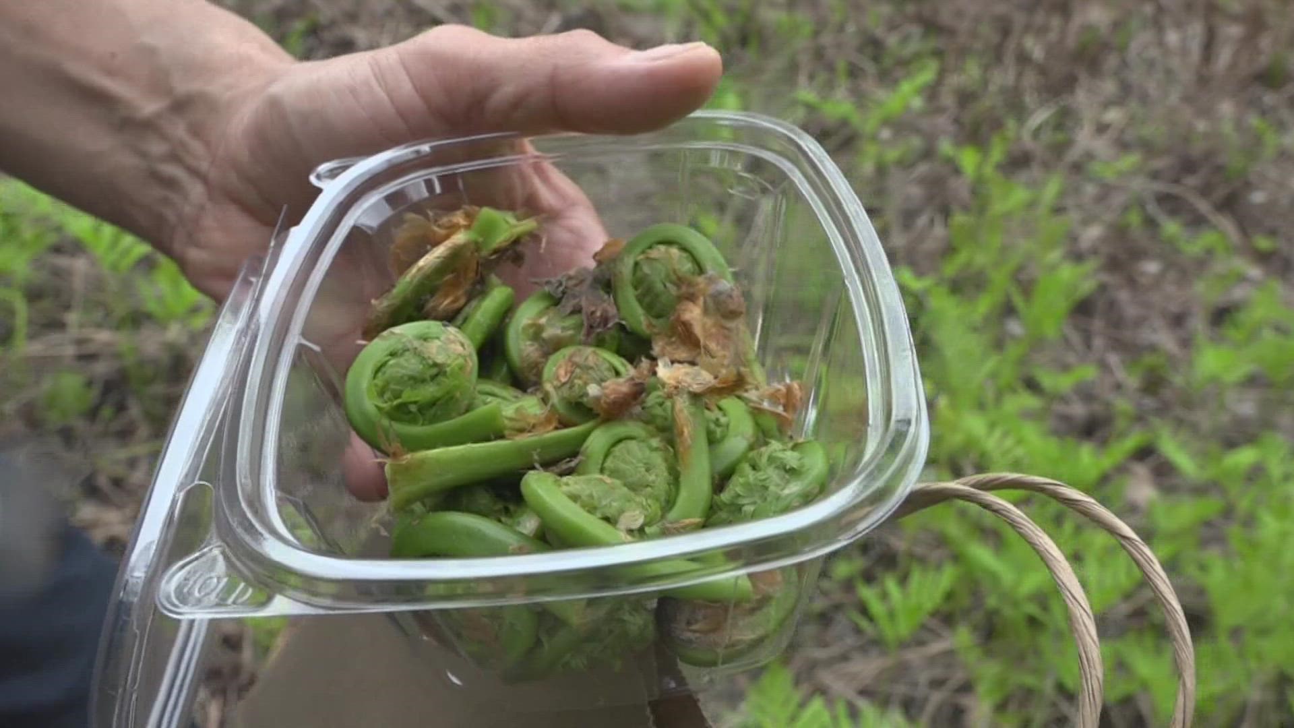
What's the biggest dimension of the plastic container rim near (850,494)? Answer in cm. 12.6 centimeters or so.
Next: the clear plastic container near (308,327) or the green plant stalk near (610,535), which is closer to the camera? the green plant stalk
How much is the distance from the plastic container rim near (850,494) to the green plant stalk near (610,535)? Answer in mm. It comes to 44 millimeters.
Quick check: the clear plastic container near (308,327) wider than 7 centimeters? Yes
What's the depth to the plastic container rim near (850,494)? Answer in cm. The depth is 28.8 centimeters.
